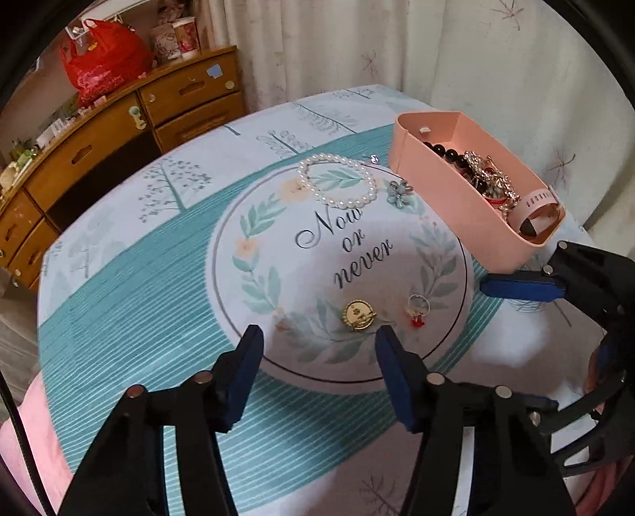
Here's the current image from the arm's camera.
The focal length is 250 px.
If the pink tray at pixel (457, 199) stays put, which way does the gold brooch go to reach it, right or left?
Right.
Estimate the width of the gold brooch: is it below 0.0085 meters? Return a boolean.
False
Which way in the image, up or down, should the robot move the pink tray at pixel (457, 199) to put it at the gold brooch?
Down.
